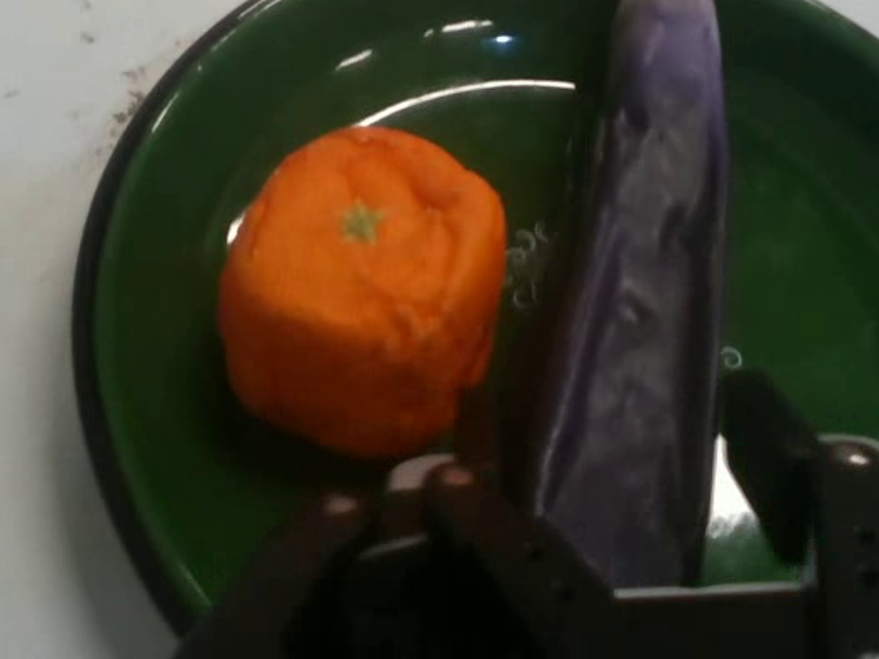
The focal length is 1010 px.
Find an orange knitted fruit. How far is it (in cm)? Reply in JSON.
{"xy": [362, 294], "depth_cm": 18.9}
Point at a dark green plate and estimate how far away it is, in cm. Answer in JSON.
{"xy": [177, 276], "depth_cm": 22.6}
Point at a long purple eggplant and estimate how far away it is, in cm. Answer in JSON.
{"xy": [644, 276], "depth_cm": 21.1}
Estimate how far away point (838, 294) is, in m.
0.26
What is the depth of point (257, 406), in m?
0.21
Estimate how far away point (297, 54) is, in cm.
26.0
